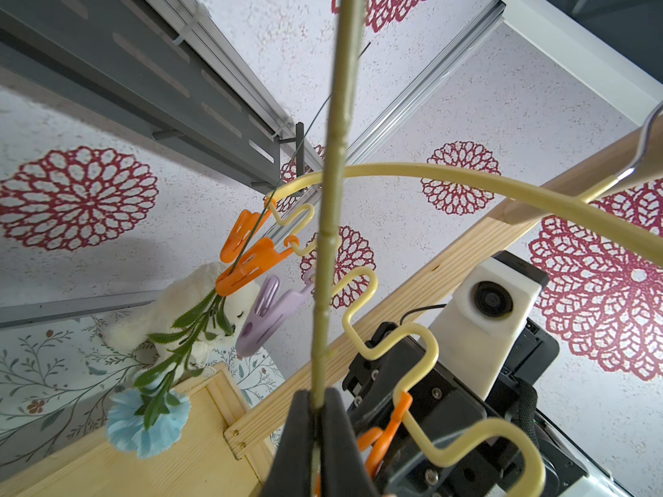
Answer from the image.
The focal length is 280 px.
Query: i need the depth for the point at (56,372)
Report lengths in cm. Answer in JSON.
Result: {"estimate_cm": 34.1}
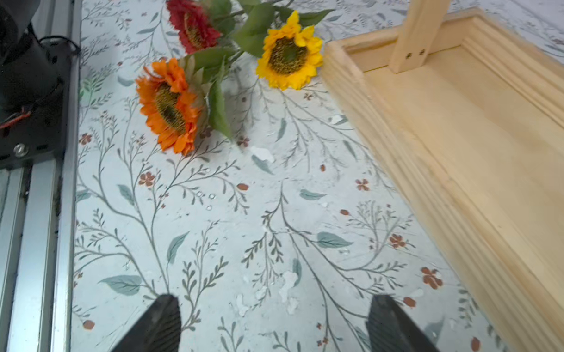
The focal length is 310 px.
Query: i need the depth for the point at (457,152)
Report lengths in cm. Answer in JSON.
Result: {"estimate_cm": 34.0}
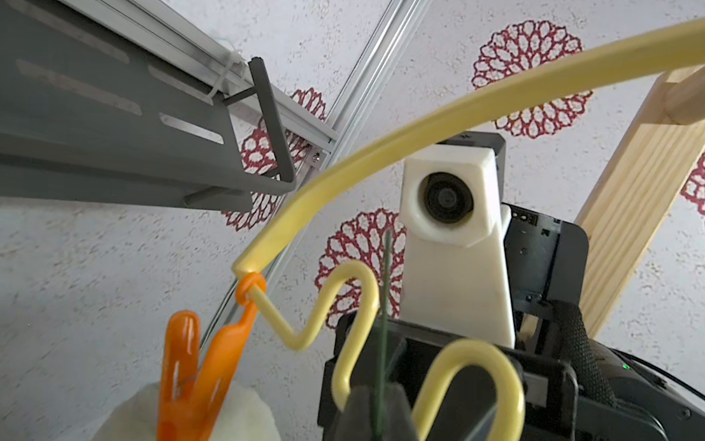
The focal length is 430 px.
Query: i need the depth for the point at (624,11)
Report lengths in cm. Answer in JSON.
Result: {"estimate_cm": 56.1}
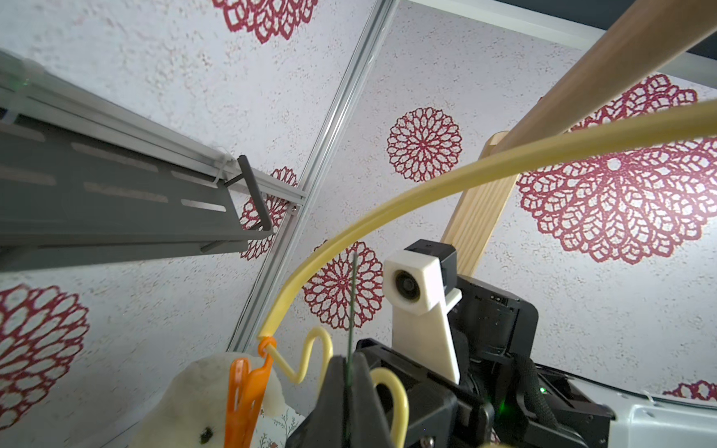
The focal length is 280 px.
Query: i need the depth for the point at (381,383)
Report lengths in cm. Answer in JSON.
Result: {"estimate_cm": 16.6}
